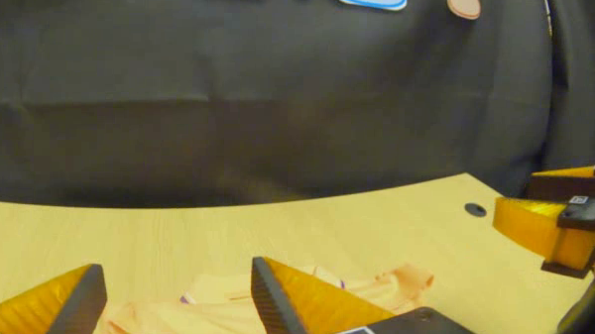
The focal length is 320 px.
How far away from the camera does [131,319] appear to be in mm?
260

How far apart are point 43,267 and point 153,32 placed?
42.0 cm

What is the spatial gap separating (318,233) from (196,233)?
0.176 m

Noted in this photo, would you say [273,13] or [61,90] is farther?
[273,13]

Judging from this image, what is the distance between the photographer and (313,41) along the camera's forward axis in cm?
51.5

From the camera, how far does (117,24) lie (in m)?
0.378

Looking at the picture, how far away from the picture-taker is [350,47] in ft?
1.798

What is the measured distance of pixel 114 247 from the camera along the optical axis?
34.9 cm

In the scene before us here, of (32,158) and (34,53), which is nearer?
(34,53)

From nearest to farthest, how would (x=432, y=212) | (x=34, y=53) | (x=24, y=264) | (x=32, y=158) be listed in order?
(x=24, y=264), (x=34, y=53), (x=32, y=158), (x=432, y=212)

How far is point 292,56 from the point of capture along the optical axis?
509mm

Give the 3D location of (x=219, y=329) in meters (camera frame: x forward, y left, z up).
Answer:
(0.281, 0.060, -0.191)

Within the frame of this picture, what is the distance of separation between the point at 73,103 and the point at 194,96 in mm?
199

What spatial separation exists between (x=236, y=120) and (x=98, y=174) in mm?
260

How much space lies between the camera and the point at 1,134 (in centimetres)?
35.3

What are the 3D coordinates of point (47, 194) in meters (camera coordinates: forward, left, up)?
(0.432, 0.431, -0.074)

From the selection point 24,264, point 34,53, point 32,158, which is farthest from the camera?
point 32,158

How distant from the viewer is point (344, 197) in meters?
0.565

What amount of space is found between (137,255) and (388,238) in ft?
1.185

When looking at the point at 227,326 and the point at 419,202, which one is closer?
the point at 227,326

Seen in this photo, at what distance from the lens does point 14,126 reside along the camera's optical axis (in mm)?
360

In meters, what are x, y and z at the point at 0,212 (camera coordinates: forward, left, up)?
(0.321, 0.431, -0.103)

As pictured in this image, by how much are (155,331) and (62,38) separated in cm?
48.3
